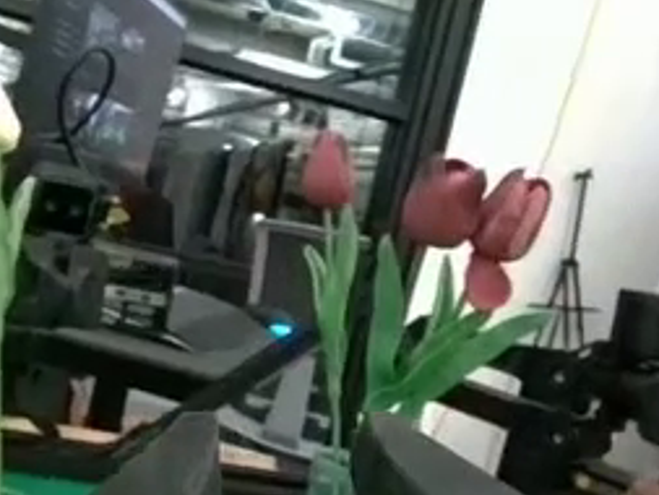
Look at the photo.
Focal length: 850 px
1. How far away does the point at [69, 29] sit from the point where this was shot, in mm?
1243mm
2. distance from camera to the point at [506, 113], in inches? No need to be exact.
142in
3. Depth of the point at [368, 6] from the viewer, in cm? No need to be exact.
388cm
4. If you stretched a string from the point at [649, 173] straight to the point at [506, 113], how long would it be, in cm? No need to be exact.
63cm
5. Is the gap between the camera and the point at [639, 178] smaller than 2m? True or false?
false
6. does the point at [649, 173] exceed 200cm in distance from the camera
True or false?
true
